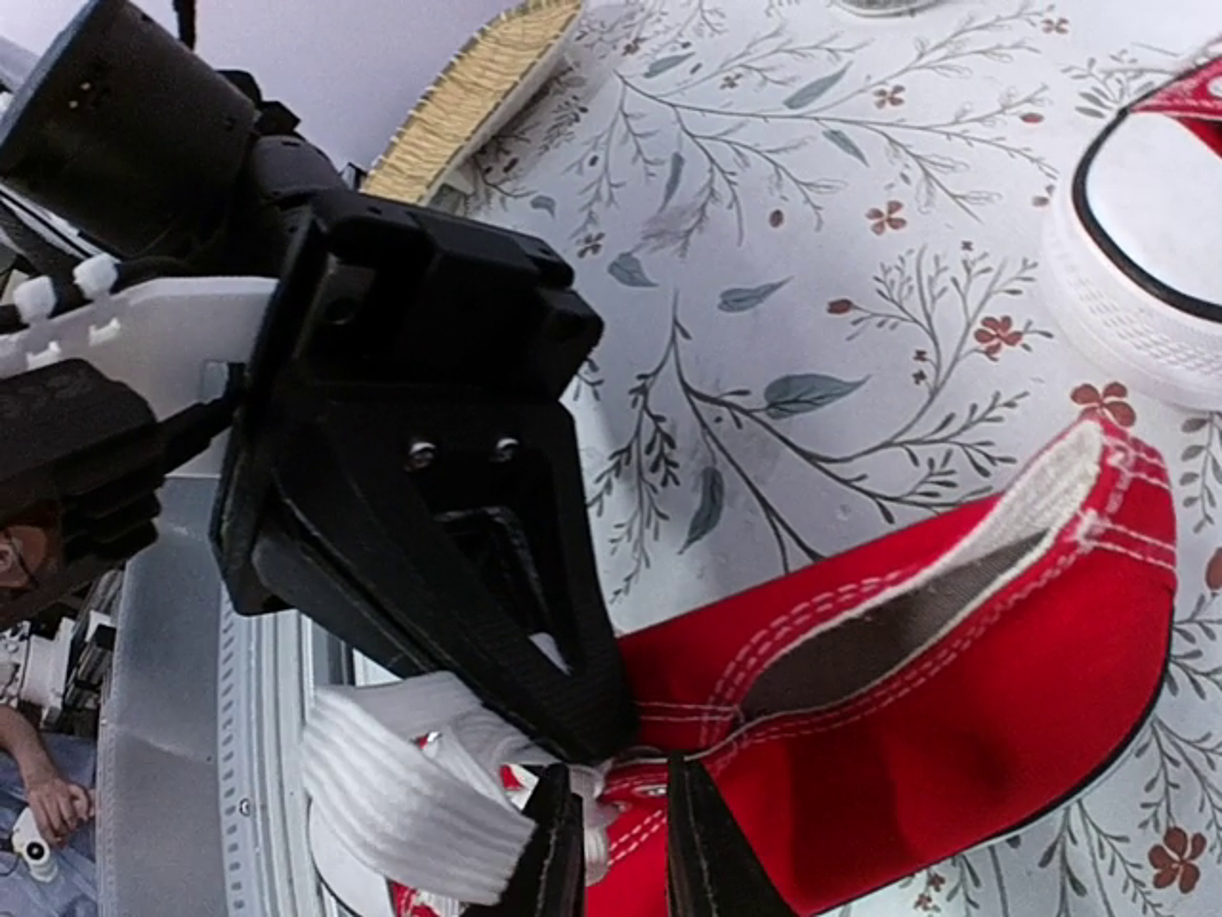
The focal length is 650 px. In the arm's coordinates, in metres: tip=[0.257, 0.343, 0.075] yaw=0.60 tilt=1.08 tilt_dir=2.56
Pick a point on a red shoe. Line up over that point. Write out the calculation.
Red shoe: pixel (892, 705)
Where the gripper would land: (703, 784)
Gap right in the image ≈ 0.037 m
Gap up in the image ≈ 0.010 m
Image right, in the arm's axes = (cos(yaw), sin(yaw)) = (cos(0.60), sin(0.60)) = (0.825, 0.565)
Image up, in the arm's axes = (-sin(yaw), cos(yaw)) = (-0.565, 0.825)
Move = gap right × image right + gap up × image up = 0.037 × (0.825, 0.565) + 0.010 × (-0.565, 0.825) = (0.025, 0.029) m
New position = tip + move = (0.257, 0.343) + (0.025, 0.029) = (0.282, 0.372) m
Distance to move = √(0.025² + 0.029²) = 0.038 m
Lined up already (within 0.02 m)? 0.038 ≥ 0.02, so no
